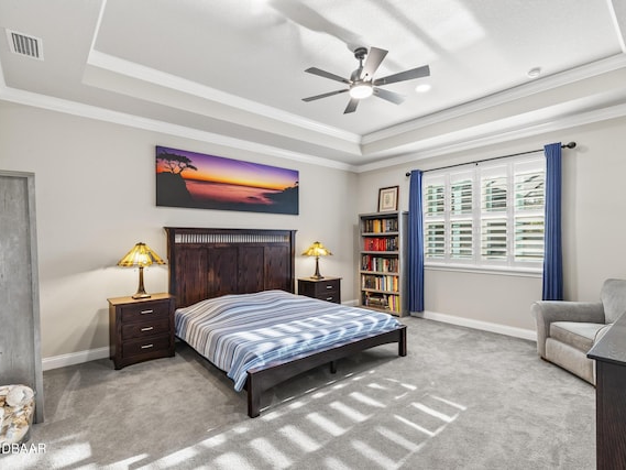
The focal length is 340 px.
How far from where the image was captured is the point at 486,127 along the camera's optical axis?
4.27 metres

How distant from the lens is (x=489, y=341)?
427 centimetres

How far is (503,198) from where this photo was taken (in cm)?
465

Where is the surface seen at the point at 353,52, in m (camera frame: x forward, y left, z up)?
(3.08, -0.37, 1.66)

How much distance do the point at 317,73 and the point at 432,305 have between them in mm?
4082

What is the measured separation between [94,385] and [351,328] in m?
2.39

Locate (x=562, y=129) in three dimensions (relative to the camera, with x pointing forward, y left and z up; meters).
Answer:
(4.13, -3.03, 1.28)

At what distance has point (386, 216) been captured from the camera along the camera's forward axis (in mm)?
5871

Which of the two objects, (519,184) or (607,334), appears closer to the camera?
(607,334)

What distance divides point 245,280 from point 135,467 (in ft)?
9.67

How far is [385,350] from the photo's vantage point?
3.93m

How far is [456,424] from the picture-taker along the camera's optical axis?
7.79 feet

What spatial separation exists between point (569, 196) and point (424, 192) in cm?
194

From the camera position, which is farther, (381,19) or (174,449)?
(381,19)

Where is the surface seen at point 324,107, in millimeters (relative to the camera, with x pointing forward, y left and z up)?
(4369, -140, 1652)

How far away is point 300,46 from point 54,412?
11.7 feet

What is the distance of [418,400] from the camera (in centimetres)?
273

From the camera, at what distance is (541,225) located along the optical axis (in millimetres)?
4309

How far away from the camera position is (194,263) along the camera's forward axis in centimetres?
428

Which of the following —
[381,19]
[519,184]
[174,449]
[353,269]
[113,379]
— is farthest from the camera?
[353,269]

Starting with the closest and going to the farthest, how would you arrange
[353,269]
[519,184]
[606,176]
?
[606,176] → [519,184] → [353,269]

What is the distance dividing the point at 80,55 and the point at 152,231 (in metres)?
1.96

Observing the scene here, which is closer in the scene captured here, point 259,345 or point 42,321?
point 259,345
